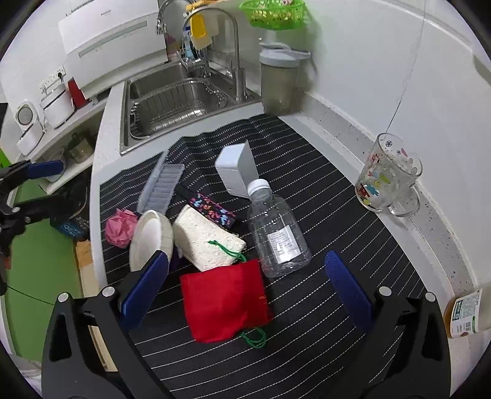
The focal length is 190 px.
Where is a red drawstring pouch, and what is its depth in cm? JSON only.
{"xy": [227, 301], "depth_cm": 18.2}
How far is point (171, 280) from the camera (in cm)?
21.1
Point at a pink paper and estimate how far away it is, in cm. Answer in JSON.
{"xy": [121, 227], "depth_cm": 21.8}
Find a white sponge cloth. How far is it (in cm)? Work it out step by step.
Position in the image: (206, 239)
Opposite edges: (191, 263), (216, 224)
Size in pixels = √((216 - 191)² + (263 - 224)²) = 46 px
True size ≈ 5.7 cm
Distance from the camera = focal length × true size / size in pixels = 190 × 5.7 / 46 = 23.5 cm
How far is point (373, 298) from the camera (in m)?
0.057
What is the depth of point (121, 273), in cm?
20.9
